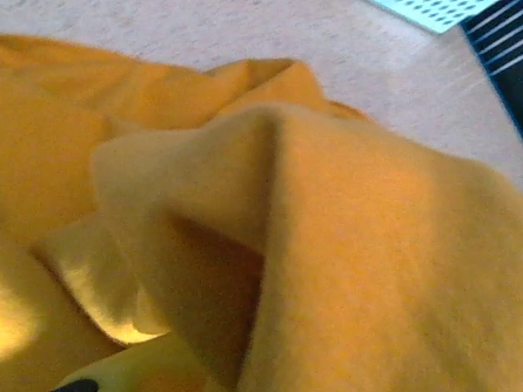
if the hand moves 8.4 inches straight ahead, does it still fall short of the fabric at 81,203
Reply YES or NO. NO
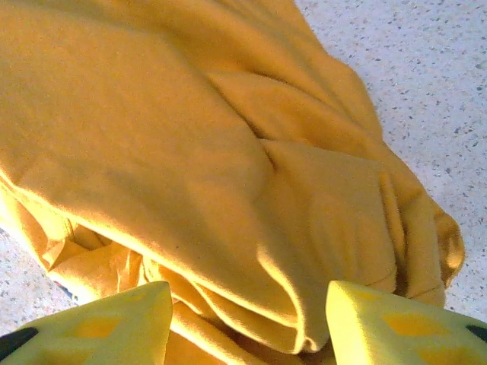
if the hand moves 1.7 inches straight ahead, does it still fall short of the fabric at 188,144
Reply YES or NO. YES
